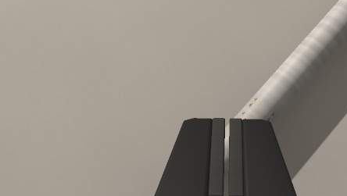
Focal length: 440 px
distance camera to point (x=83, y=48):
4.4 inches
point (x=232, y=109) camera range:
4.1 inches
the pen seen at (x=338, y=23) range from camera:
3.8 inches
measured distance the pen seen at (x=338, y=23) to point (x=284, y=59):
0.6 inches
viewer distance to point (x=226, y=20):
4.3 inches
